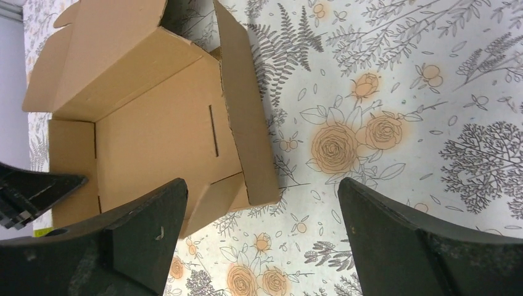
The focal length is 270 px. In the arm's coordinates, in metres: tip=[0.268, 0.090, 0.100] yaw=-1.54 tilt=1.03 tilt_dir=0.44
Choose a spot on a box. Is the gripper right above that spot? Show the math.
Box: at (153, 103)
Spot straight below the gripper: (325, 174)
Error right in the picture: about -0.234 m
Error up in the picture: about 0.089 m
Picture right, in the arm's axes = (cos(yaw), sin(yaw)) = (cos(-1.54), sin(-1.54)) = (0.031, -1.000)
Picture up, in the arm's axes = (-sin(yaw), cos(yaw)) = (1.000, 0.031)
Move = error right * picture right + error up * picture up = -0.234 * (0.031, -1.000) + 0.089 * (1.000, 0.031) = (0.082, 0.237) m
Goal = tip + move = (0.268, 0.090) + (0.082, 0.237) = (0.350, 0.327) m
Distance to move = sqrt(0.082^2 + 0.237^2) = 0.251 m
Lined up (within 0.02 m)? 0.251 >= 0.02, so no
